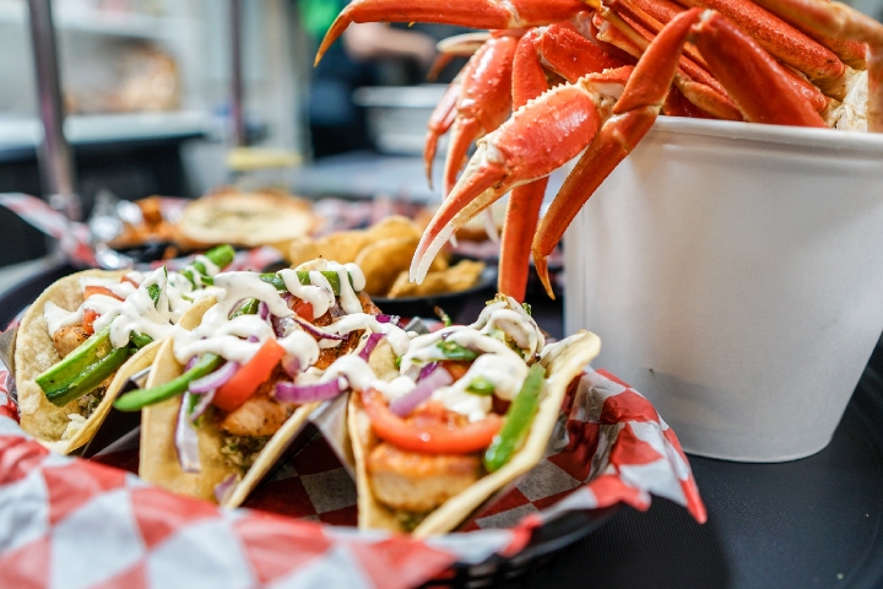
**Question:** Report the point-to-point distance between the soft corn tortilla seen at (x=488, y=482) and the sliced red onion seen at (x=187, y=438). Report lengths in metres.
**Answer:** Somewhere around 0.129 meters.

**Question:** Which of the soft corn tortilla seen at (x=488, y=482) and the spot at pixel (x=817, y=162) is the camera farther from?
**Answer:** The spot at pixel (x=817, y=162) sits farther back.

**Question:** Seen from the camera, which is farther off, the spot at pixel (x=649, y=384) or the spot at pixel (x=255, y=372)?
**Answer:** Probably the spot at pixel (x=649, y=384).

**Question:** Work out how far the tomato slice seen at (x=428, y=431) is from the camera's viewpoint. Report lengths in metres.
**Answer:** Roughly 0.319 meters.

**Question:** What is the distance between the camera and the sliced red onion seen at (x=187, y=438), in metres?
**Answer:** 0.338 meters from the camera.

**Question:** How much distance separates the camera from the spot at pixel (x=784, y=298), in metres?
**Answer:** That's 0.378 meters.

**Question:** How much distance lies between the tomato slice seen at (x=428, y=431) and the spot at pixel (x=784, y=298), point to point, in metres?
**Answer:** Estimated: 0.181 meters.

